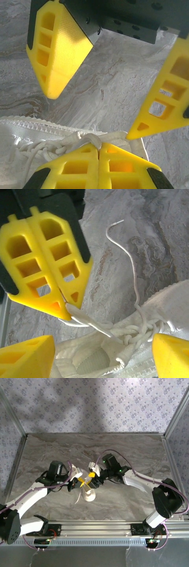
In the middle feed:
- horizontal and vertical TCP correction for the tongue at (87, 320): Left by 1.0 centimetres, up by 0.7 centimetres.
- end effector to the tongue at (87, 320) axial: 1.1 centimetres.
